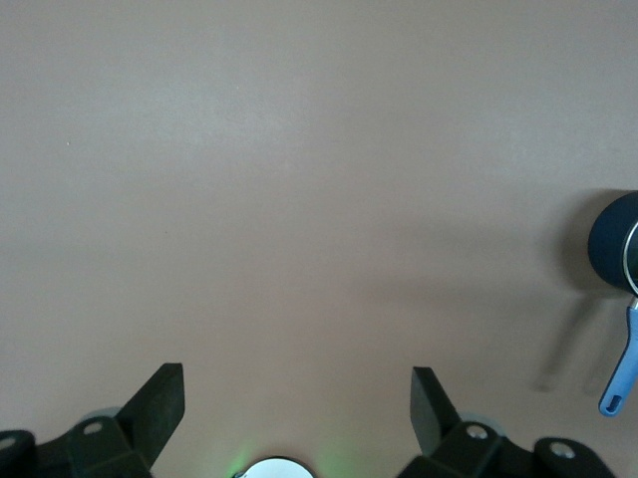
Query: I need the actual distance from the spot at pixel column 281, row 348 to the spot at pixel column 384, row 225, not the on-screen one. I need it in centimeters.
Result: 27.1 centimeters
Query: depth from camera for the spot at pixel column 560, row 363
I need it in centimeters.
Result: 65.0 centimeters
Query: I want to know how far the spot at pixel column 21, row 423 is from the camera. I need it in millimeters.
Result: 705 millimeters
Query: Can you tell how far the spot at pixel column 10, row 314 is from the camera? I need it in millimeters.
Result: 665 millimeters
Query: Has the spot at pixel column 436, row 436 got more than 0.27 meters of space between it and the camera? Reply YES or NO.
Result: NO
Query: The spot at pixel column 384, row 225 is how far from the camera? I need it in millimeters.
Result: 616 millimeters
